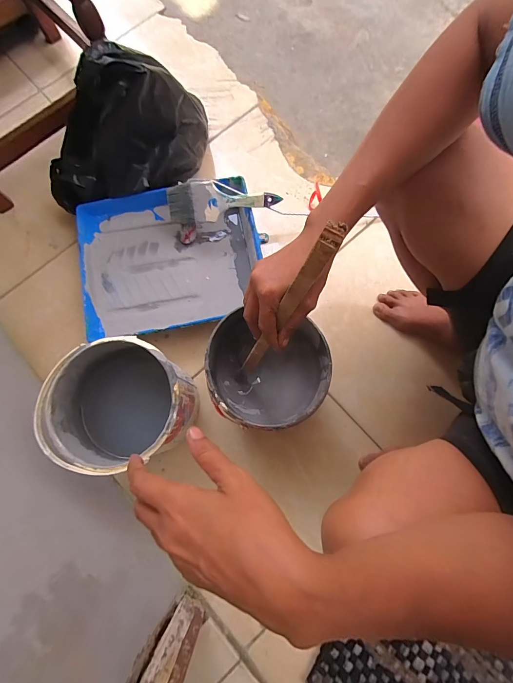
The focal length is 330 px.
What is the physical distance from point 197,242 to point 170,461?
446mm

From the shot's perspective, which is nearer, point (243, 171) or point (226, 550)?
point (226, 550)

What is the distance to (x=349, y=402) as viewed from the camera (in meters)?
0.628

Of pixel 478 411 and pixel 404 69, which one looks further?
pixel 404 69

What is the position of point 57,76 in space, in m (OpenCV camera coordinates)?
(-0.500, -0.665, 0.821)

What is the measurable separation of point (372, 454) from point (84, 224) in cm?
71.8

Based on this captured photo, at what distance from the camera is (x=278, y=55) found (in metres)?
0.993

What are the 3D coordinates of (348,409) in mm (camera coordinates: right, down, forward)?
(177, 130, 626)

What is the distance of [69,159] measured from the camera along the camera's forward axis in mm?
609

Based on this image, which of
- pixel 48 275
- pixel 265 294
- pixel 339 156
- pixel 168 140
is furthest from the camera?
pixel 339 156

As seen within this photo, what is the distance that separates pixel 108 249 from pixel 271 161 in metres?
0.418

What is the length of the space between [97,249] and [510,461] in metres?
0.725

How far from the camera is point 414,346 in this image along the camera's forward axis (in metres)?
0.645

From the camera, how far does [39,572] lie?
0.353m

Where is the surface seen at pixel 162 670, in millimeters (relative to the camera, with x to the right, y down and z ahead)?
(-112, 391, 389)

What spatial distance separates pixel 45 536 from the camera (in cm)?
39.4

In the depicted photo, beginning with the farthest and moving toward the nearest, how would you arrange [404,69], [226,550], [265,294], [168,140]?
[404,69], [168,140], [265,294], [226,550]

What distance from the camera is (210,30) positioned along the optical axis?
3.307ft

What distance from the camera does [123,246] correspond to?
0.670 metres

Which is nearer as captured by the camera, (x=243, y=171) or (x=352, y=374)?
(x=352, y=374)

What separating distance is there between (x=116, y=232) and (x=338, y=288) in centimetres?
47.5

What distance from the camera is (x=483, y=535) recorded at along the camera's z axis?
0.235 metres

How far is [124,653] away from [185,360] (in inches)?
16.66
